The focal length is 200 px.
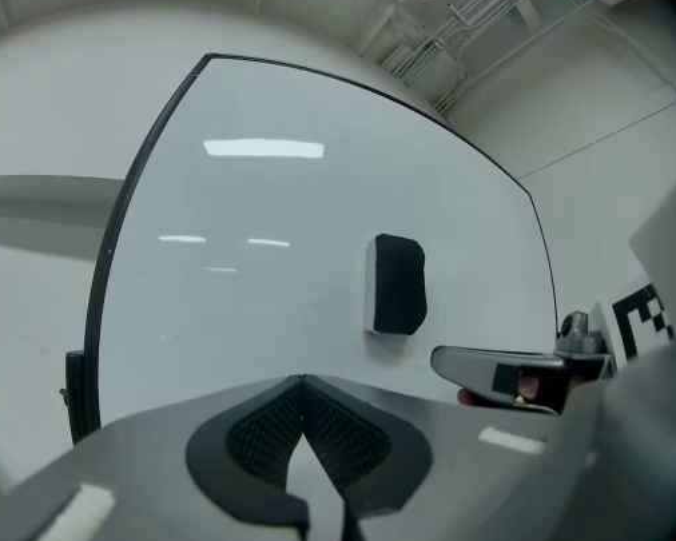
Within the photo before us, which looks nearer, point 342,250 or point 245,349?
point 245,349

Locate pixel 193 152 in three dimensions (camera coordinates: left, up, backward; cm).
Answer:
(18.0, 15.6, -19.9)

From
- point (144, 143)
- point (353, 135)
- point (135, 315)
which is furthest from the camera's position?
point (353, 135)

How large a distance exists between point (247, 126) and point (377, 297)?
11.54 inches

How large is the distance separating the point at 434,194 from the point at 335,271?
261 mm

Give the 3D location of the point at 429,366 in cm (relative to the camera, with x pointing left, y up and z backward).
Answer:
(-13.1, -13.3, -26.0)

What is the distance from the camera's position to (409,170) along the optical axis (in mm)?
343

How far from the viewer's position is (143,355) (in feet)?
0.439

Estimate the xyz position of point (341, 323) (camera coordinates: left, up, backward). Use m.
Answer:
(-0.005, -0.060, -0.224)

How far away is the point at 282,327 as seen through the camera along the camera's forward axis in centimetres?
19.8

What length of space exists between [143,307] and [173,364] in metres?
0.065

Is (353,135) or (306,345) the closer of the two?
(306,345)

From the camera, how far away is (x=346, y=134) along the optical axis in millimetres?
306

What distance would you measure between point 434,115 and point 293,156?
6.390ft

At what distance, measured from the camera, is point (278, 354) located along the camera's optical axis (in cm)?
18.9

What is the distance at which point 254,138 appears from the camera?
0.238 meters

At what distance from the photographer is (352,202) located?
0.271 meters

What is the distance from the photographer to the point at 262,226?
21.4 cm

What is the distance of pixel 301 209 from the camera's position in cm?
23.9

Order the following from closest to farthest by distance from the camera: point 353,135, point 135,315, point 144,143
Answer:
point 135,315 < point 144,143 < point 353,135

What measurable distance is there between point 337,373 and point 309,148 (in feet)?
0.984

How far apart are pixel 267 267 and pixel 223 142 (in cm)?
18.8

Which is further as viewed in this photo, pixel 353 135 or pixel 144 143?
pixel 353 135
